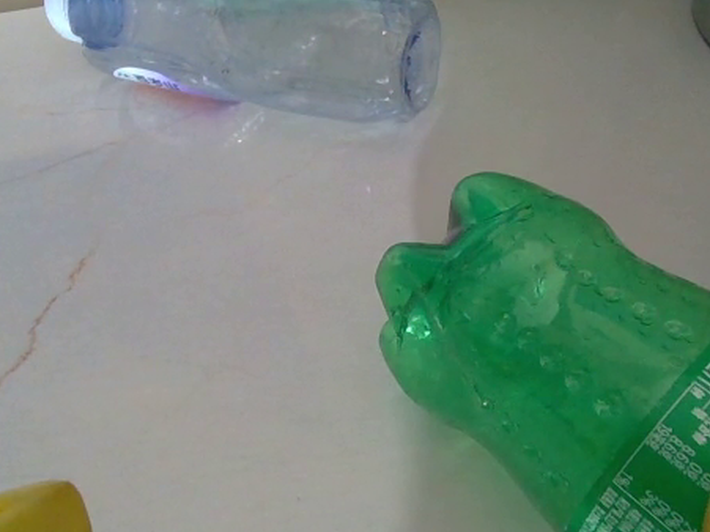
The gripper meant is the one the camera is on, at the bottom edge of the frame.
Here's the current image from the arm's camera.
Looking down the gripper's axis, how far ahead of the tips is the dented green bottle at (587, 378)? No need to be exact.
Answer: 1 inch
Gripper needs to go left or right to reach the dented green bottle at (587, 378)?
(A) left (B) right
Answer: B
